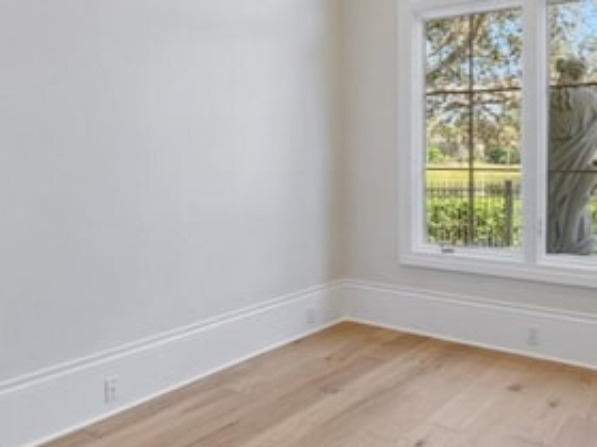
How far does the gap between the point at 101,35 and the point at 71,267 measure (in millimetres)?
1074

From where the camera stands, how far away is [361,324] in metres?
4.37

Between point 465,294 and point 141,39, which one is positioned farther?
point 465,294

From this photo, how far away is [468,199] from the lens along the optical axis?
3975 mm

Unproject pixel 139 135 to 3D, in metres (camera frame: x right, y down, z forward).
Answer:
(-0.78, -0.45, 3.03)

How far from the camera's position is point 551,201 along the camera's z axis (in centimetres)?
359

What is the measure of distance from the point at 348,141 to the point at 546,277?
170 cm

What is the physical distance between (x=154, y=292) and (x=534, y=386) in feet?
6.69

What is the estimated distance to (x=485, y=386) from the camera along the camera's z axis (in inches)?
126

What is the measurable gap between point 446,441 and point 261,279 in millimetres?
1569

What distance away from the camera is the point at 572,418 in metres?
2.79

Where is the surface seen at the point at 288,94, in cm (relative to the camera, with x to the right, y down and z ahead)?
(-5, -86, 388)

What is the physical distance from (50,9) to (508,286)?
2939mm

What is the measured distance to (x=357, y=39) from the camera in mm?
4242

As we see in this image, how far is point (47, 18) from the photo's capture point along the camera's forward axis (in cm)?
262

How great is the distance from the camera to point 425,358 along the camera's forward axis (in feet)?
12.0

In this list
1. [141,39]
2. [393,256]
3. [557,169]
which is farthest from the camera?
[393,256]

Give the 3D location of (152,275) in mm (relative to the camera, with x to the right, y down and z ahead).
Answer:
(-722, 246, 3174)

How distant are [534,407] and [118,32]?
2706 mm

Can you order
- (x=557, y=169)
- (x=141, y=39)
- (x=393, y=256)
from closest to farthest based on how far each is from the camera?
(x=141, y=39)
(x=557, y=169)
(x=393, y=256)

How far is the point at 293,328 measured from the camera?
13.3 feet

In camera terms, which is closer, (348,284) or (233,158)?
(233,158)

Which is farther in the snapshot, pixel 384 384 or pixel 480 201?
pixel 480 201
